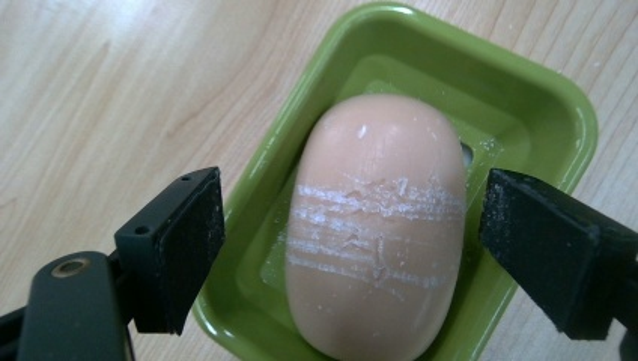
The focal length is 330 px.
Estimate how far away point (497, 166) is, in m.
0.123
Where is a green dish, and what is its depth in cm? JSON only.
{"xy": [519, 112], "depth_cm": 11.3}
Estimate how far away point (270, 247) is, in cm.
13.3
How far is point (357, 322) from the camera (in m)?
0.089
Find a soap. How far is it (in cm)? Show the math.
Position in the image: (378, 217)
Edges: (289, 220), (462, 235)
Size in pixels = √((462 − 289)² + (235 − 220)²) = 174 px
Real size ≈ 4.9 cm
Distance from the camera = focal length × real size ÷ size in pixels = 330 × 4.9 ÷ 174 = 9.3 cm
